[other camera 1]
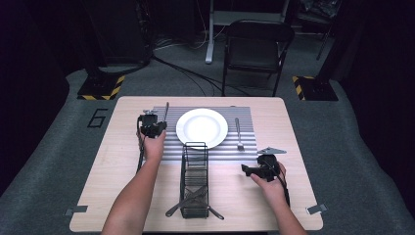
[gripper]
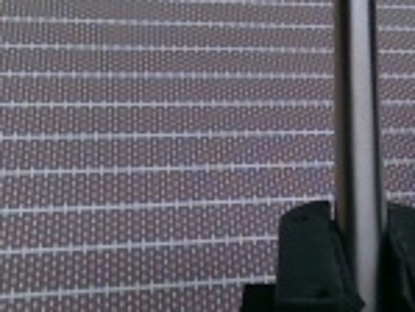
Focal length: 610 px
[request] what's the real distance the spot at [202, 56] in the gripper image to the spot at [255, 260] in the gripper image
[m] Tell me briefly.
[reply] Close to 0.080m.
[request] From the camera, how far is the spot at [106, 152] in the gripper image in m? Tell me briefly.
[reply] Around 0.187m.
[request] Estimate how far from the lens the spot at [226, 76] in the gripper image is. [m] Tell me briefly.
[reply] Looks like 0.209m.
